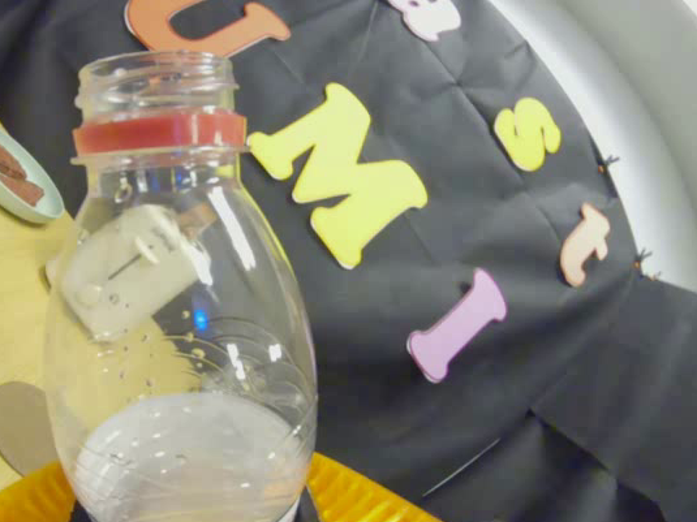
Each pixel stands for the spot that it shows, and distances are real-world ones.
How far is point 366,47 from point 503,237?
0.60 meters

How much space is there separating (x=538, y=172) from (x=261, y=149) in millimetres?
790

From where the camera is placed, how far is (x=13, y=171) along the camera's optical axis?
48.4 cm

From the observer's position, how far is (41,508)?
0.234 feet

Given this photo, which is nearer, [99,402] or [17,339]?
[99,402]

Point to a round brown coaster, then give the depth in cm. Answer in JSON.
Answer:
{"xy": [17, 425], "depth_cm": 22.8}

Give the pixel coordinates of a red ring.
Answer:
(160, 132)

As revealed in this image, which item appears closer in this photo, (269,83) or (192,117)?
(192,117)

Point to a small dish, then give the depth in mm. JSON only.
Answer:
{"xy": [9, 169], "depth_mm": 477}

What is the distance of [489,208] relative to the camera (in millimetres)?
1018

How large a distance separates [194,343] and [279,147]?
2.557 ft

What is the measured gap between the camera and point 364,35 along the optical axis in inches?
35.54

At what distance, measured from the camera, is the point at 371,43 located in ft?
2.98

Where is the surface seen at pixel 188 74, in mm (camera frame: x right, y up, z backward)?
(-28, 43, -72)

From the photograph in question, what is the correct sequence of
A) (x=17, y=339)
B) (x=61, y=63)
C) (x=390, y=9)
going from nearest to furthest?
(x=17, y=339) → (x=61, y=63) → (x=390, y=9)

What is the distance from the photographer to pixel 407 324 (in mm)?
908

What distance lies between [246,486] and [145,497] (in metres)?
0.02

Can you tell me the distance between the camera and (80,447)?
0.07m

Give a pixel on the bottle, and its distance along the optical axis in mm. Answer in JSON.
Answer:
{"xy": [181, 349], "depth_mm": 73}

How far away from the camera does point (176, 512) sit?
0.238 feet

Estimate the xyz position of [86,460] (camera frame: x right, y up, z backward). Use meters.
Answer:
(-0.052, -0.049, -0.069)
